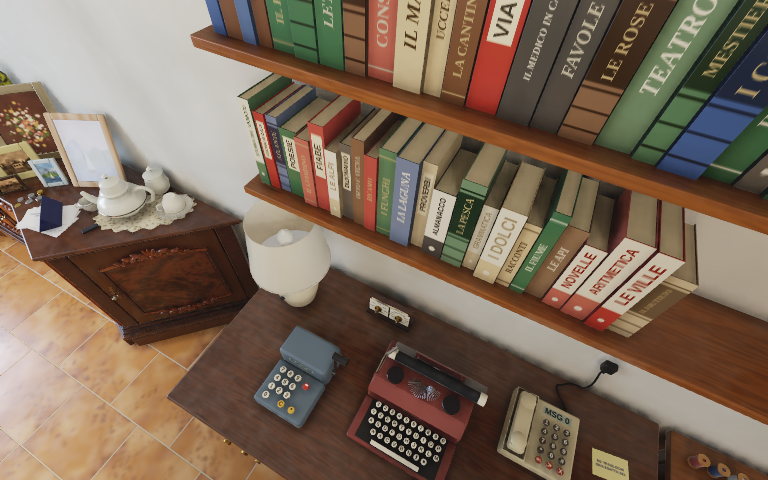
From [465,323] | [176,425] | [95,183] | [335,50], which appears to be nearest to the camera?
[335,50]

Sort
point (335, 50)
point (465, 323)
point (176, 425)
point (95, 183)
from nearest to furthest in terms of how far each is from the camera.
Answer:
point (335, 50) < point (465, 323) < point (95, 183) < point (176, 425)

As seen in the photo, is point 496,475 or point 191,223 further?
point 191,223

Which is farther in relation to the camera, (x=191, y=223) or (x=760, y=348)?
(x=191, y=223)

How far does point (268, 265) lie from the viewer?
1.024 meters

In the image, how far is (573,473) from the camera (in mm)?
1034

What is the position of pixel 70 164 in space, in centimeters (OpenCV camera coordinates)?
(-134.7, -32.4, 154.8)

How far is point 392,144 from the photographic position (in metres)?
0.668

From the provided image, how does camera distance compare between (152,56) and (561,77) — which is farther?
(152,56)

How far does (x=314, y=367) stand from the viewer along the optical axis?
108.3 centimetres

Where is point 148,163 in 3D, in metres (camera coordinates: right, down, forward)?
(-1.058, -0.344, 1.619)

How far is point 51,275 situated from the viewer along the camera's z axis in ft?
7.309

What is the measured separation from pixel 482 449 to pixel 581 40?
3.513 ft

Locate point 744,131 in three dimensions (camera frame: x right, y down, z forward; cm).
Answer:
(39.6, -11.9, 39.6)

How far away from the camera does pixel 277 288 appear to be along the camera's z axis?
42.96 inches

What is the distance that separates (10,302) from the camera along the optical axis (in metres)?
2.105

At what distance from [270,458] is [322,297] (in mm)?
531

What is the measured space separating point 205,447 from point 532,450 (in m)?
1.471

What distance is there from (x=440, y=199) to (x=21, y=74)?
205.8 centimetres

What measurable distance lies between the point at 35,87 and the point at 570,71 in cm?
210.1

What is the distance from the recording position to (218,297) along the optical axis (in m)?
1.904

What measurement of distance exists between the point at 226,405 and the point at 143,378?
43.37 inches

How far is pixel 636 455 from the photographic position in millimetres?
1070
